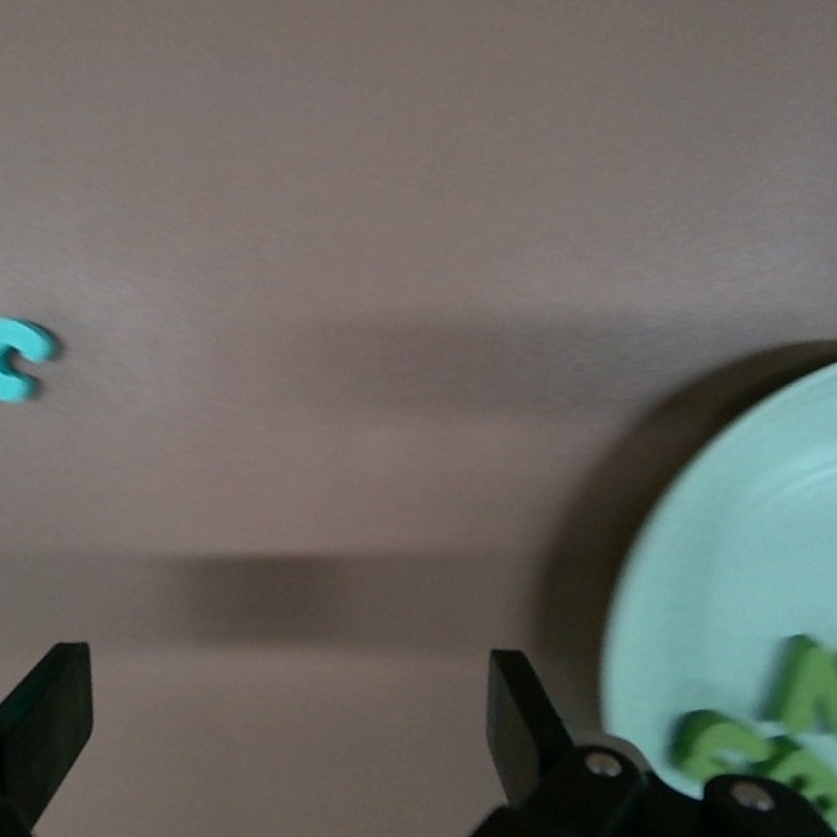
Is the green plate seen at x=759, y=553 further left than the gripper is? no
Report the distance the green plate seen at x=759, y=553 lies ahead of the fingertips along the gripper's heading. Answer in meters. 0.055 meters
